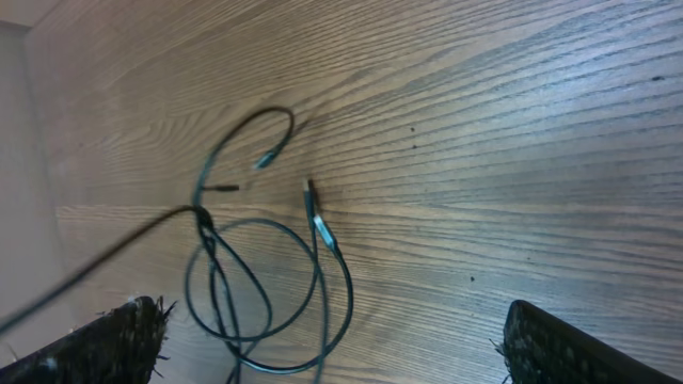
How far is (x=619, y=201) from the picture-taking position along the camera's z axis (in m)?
0.214

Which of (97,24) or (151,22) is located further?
(97,24)

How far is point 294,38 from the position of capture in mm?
338

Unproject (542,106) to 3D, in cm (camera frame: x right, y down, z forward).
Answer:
(13.7, -5.6, 23.0)

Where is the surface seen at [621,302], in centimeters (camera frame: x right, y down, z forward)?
(18.3, 7.3, 22.1)

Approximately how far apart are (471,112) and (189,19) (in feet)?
1.192

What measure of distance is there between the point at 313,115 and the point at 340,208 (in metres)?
0.095

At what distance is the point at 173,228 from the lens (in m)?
0.512

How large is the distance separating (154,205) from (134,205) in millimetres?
63

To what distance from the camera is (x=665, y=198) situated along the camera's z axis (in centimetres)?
20.2

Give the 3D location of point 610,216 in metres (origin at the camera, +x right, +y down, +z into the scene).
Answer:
(0.173, 0.017, 0.218)

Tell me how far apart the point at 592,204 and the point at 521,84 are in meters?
0.091

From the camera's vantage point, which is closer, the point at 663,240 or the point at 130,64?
the point at 663,240

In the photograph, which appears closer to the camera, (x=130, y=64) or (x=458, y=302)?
(x=458, y=302)

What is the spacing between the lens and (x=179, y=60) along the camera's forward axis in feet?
1.464

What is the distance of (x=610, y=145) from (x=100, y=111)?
70.1cm

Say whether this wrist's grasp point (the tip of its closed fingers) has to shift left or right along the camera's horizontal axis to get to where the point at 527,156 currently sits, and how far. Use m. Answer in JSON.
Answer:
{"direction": "right", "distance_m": 0.132}

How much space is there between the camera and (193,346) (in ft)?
1.738

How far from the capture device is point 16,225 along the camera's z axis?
747 mm

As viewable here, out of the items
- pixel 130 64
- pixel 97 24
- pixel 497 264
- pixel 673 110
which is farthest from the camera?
pixel 97 24

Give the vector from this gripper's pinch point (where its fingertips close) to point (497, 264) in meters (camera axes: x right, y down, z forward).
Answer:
(0.121, 0.021, 0.166)

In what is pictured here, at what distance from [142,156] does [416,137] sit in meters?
0.446

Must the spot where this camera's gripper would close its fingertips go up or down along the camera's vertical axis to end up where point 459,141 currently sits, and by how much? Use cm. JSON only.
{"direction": "up", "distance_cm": 7.2}

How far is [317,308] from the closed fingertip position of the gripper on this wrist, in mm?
293

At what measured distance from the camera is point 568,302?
0.781 ft

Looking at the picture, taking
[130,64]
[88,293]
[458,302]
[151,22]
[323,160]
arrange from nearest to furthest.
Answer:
1. [458,302]
2. [323,160]
3. [151,22]
4. [130,64]
5. [88,293]

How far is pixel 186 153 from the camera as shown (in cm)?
46.7
